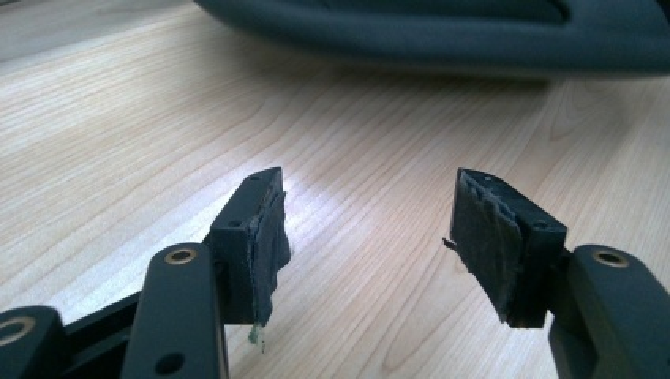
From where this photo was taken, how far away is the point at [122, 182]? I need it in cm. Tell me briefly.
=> The camera sees the point at [122, 182] at a depth of 14.5 cm.
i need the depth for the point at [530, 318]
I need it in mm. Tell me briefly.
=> The distance from the camera to the point at [530, 318] is 78 mm.
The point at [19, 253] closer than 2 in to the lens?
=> no
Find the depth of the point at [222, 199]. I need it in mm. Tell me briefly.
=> The point at [222, 199] has a depth from the camera of 153 mm.
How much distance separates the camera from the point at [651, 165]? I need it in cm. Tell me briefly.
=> The point at [651, 165] appears at a camera distance of 24.2 cm.
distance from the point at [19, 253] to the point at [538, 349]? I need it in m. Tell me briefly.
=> Measured point to point, the point at [19, 253] and the point at [538, 349] are 0.219 m apart.
